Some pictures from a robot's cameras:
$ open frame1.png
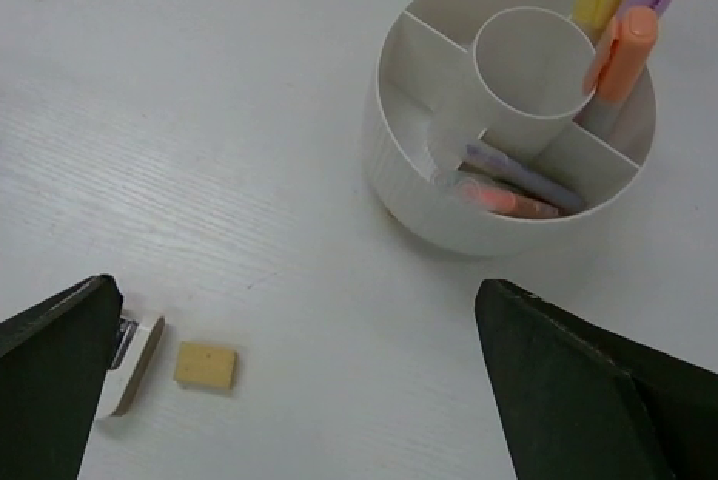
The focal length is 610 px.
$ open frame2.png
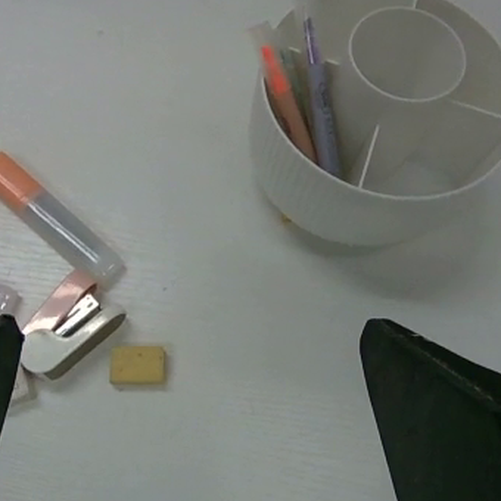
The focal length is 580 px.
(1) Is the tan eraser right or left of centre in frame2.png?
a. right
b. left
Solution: b
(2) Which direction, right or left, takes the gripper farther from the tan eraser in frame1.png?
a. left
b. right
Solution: b
